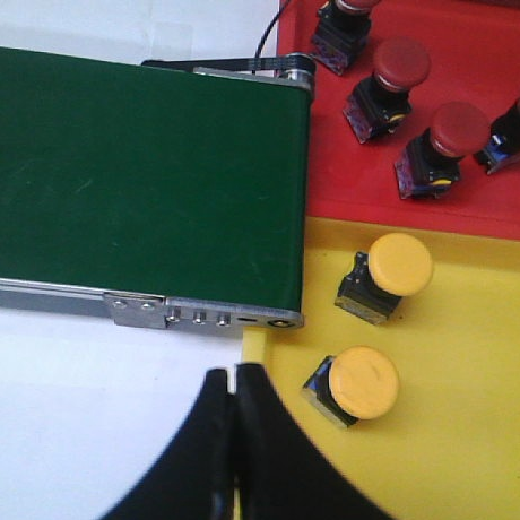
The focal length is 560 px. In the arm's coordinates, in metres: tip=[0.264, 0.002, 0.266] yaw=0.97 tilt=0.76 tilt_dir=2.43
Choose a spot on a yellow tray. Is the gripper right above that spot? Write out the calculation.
Yellow tray: pixel (505, 452)
Spot straight below the gripper: (205, 465)
Error right in the picture ~ 0.192 m
Error up in the picture ~ 0.006 m
Picture right, in the arm's axes = (cos(yaw), sin(yaw)) = (cos(0.97), sin(0.97)) = (0.565, 0.825)
Picture up, in the arm's axes = (-sin(yaw), cos(yaw)) = (-0.825, 0.565)
Move = error right * picture right + error up * picture up = 0.192 * (0.565, 0.825) + 0.006 * (-0.825, 0.565) = (0.104, 0.162) m
Goal = tip + move = (0.264, 0.002) + (0.104, 0.162) = (0.368, 0.164) m
Length of the move = sqrt(0.104**2 + 0.162**2) = 0.193 m
Lined up (within 0.02 m)? 0.193 >= 0.02, so no
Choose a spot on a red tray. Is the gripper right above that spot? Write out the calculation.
Red tray: pixel (484, 68)
Spot straight below the gripper: (205, 465)
Error right in the picture ~ 0.231 m
Error up in the picture ~ 0.306 m
Picture right, in the arm's axes = (cos(yaw), sin(yaw)) = (cos(0.97), sin(0.97)) = (0.565, 0.825)
Picture up, in the arm's axes = (-sin(yaw), cos(yaw)) = (-0.825, 0.565)
Move = error right * picture right + error up * picture up = 0.231 * (0.565, 0.825) + 0.306 * (-0.825, 0.565) = (-0.122, 0.363) m
Goal = tip + move = (0.264, 0.002) + (-0.122, 0.363) = (0.142, 0.365) m
Length of the move = sqrt((-0.122)**2 + 0.363**2) = 0.383 m
Lined up (within 0.02 m)? 0.383 >= 0.02, so no
